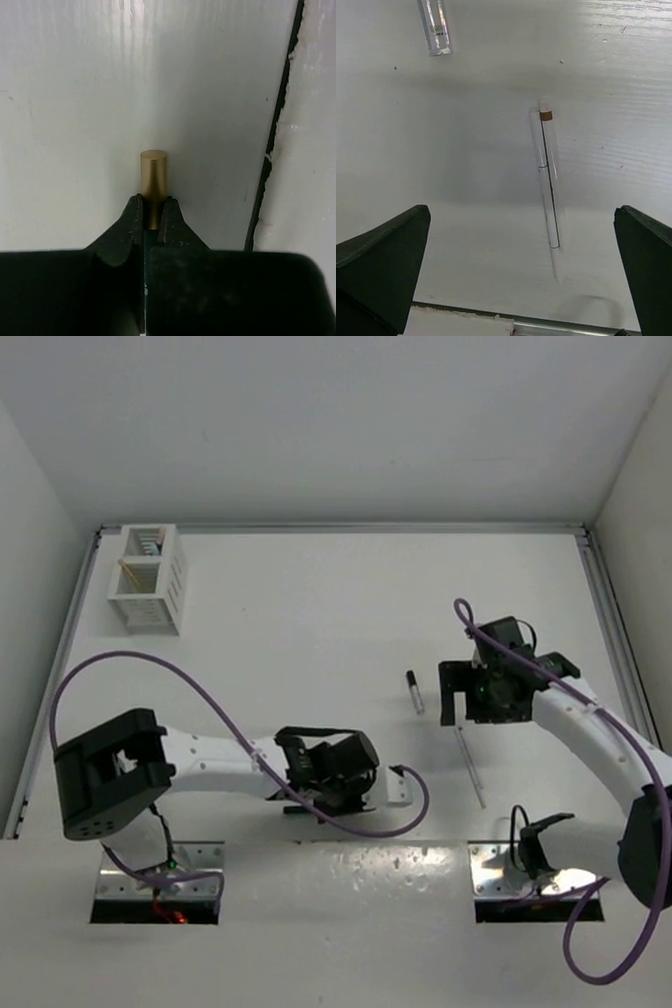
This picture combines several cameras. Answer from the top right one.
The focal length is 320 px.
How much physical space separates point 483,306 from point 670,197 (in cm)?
19.8

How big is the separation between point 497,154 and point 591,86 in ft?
0.26

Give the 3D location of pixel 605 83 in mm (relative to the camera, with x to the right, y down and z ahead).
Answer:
(65, -54, 197)

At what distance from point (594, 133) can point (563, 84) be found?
0.129ft

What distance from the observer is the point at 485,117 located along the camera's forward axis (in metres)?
0.22

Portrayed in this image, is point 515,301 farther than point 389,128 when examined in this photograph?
Yes

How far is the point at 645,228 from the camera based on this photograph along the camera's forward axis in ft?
0.35

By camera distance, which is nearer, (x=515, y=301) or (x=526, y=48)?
(x=526, y=48)

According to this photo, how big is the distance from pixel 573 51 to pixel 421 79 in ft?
0.34

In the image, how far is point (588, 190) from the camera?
0.763 feet

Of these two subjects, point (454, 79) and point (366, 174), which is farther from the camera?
point (366, 174)

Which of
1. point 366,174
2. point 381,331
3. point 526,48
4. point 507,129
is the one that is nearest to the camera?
point 381,331

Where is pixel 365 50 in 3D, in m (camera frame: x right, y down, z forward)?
(-0.092, -0.078, 0.215)

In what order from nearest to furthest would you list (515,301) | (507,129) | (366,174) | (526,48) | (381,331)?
(381,331)
(526,48)
(507,129)
(366,174)
(515,301)

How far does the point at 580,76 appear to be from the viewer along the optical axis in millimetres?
198

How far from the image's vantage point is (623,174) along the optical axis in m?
0.22

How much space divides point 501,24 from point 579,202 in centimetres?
13.6

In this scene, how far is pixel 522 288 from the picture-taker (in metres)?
0.29

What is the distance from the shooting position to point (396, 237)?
4.44 inches

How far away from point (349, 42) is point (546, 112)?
0.14 meters

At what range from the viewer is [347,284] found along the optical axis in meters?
0.08

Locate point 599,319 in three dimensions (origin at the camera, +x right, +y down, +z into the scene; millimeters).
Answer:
(89, 142, 290)

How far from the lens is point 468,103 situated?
0.22 meters
